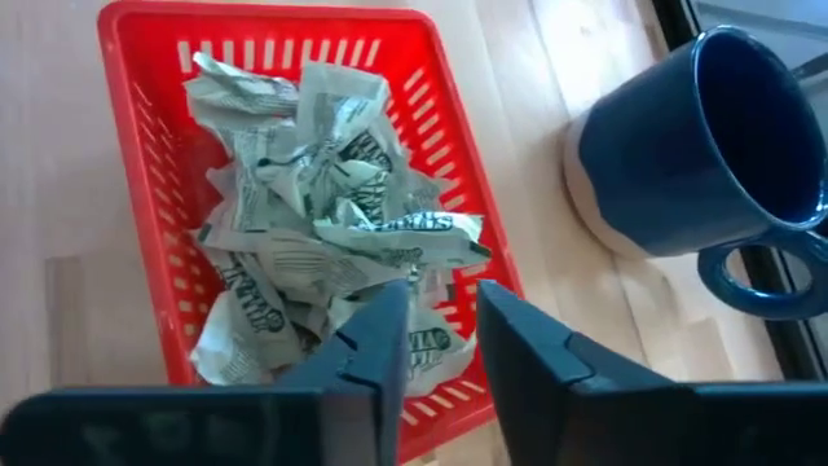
Horizontally in the photo, is the path from the red basket at <263, 38> to the dark blue mug to the right or to the left?

right

Toward the dark blue mug, does the red basket at <263, 38> need to move up or down in the image?

down

Would 4.2 centimeters of travel straight ahead put the fingertips further forward than the dark blue mug?

no

